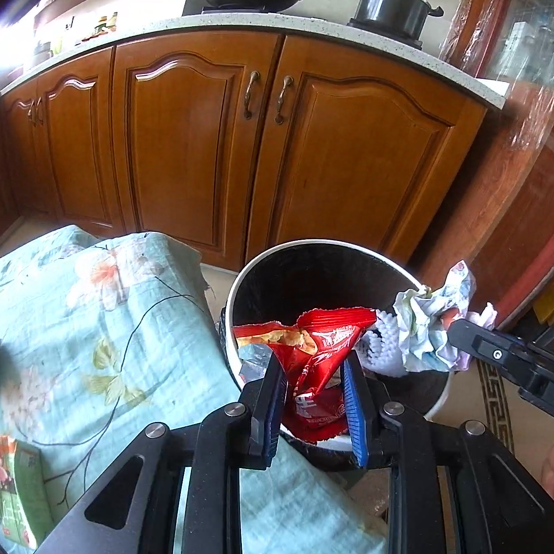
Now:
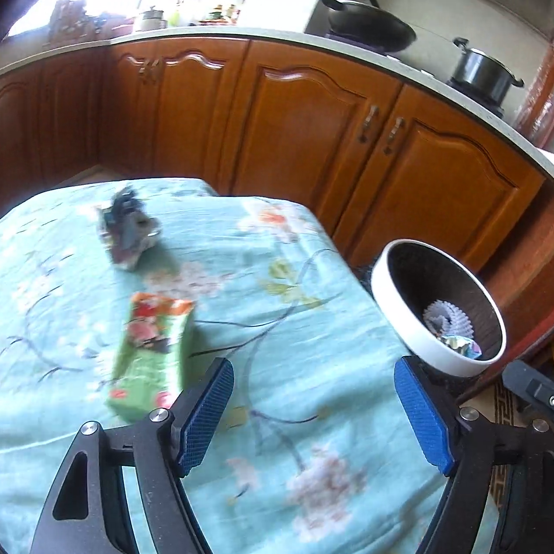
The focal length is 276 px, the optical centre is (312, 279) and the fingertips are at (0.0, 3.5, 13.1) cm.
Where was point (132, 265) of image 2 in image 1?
out of view
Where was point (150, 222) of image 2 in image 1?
out of view
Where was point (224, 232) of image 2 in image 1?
[56, 315]
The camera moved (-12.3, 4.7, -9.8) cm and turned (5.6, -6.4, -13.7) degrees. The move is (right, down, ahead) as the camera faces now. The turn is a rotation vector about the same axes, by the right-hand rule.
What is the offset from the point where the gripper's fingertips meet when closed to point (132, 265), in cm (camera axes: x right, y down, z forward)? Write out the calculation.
Same point in image 1: out of view, so can't triangulate
Depth by eye ≈ 19.9 cm
Right of the camera ≈ -15.5 cm
Down from the camera ≈ -1.2 cm
Offset = (right, down, depth) - fingertips = (-15.5, -1.2, 19.9) - (0.0, 3.5, 13.1) = (-15.5, -4.7, 6.8) cm
Between the fingers? no
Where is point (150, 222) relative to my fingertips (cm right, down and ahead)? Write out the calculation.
Same point in image 1: out of view, so can't triangulate
Depth by eye ≈ 21.0 cm
Right of the camera ≈ -14.4 cm
Down from the camera ≈ -5.0 cm
Offset = (right, down, depth) - fingertips = (-14.4, -5.0, 21.0) - (0.0, 3.5, 13.1) = (-14.4, -8.5, 7.9) cm
Between the fingers? no
